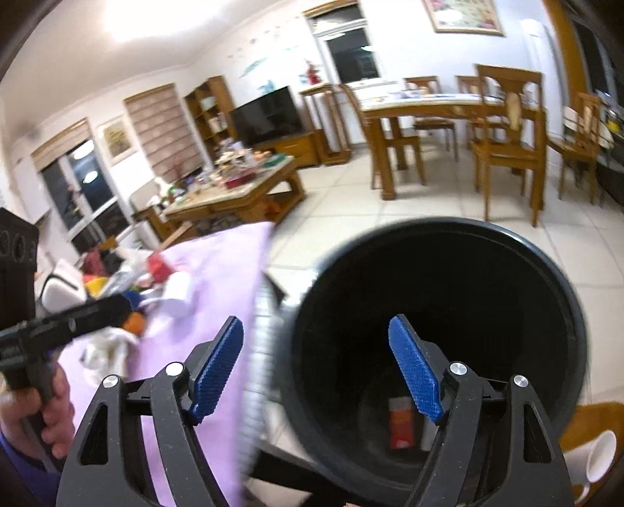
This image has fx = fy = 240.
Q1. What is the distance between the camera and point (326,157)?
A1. 3.083 meters

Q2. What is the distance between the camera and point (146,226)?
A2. 2.607 meters

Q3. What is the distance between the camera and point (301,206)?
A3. 2.219 meters

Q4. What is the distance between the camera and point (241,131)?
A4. 3.377 meters

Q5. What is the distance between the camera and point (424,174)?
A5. 1.888 meters

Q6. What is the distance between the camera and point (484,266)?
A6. 0.241 meters

